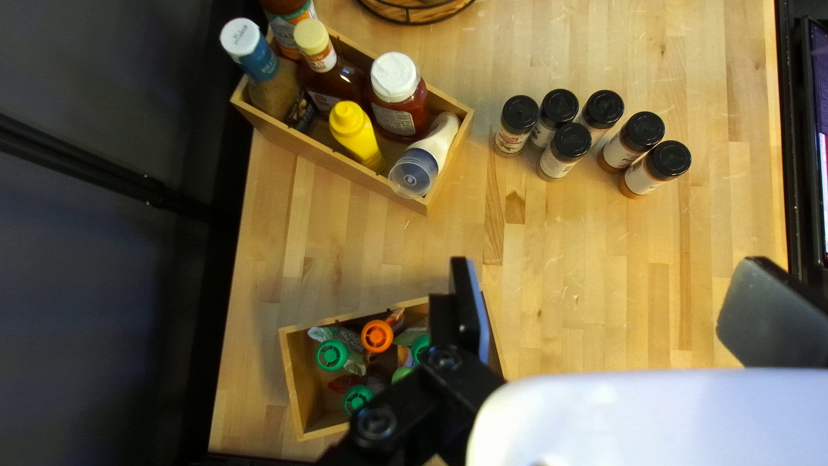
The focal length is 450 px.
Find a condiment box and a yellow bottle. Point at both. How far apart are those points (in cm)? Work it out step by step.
Condiment box: pixel (315, 144), depth: about 57.0 cm
Yellow bottle: pixel (352, 130), depth: about 52.3 cm
Difference across the image: about 5.3 cm
Depth difference = 57.0 - 52.3 = 4.7 cm
Distance = sqrt(difference across the image^2 + depth difference^2) = sqrt(5.3^2 + 4.7^2) = 7.1 cm
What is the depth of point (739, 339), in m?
0.142
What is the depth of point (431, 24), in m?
0.696
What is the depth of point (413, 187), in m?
0.564
